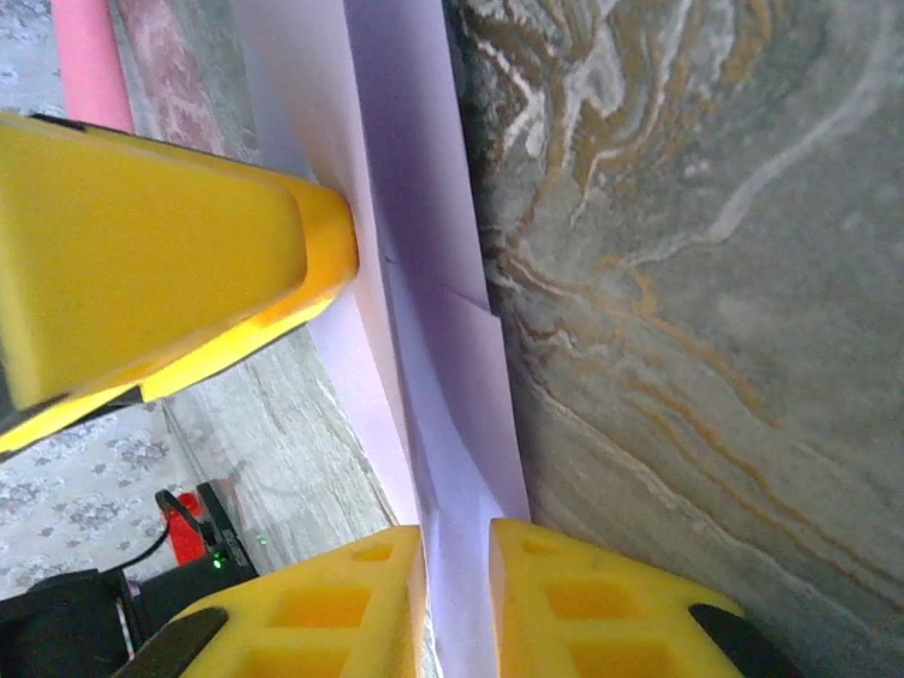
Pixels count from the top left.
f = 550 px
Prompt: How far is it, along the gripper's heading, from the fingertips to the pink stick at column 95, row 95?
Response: About 22.8 centimeters along the axis.

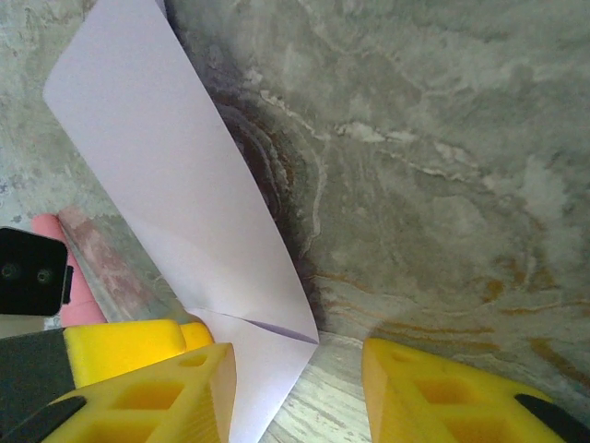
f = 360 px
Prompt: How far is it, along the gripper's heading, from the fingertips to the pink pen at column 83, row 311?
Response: About 18.2 centimeters along the axis.

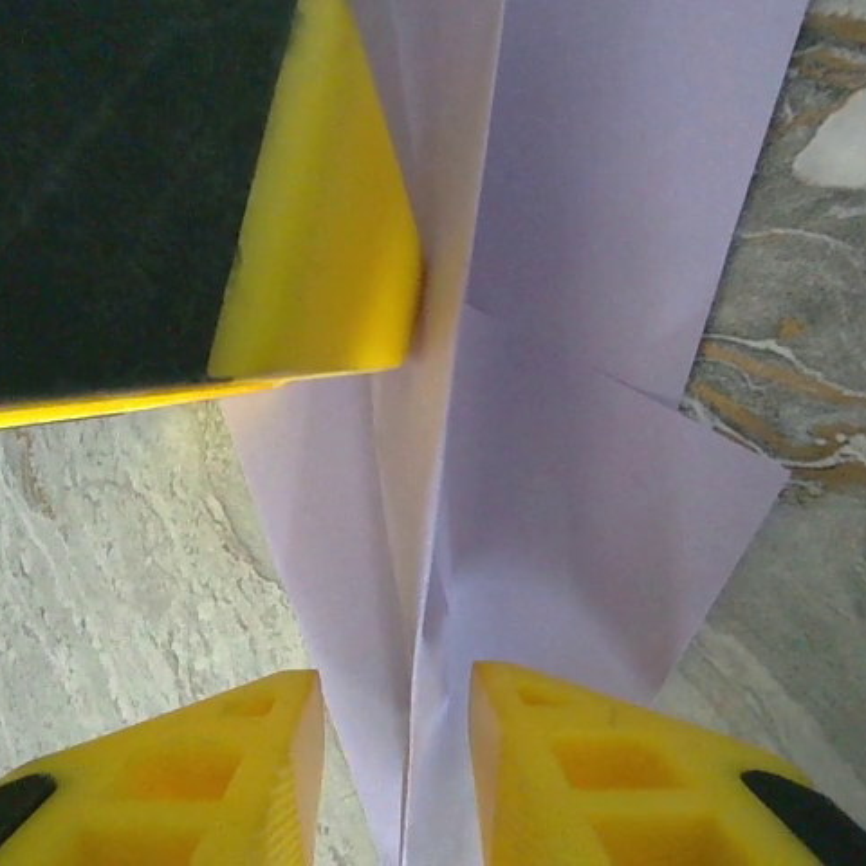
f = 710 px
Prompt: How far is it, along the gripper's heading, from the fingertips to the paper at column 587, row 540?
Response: About 1.3 centimeters along the axis.

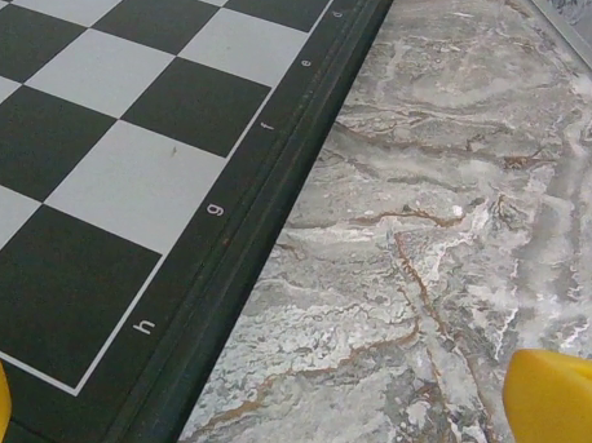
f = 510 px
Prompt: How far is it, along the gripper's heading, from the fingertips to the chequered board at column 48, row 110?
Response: About 9.5 centimeters along the axis.

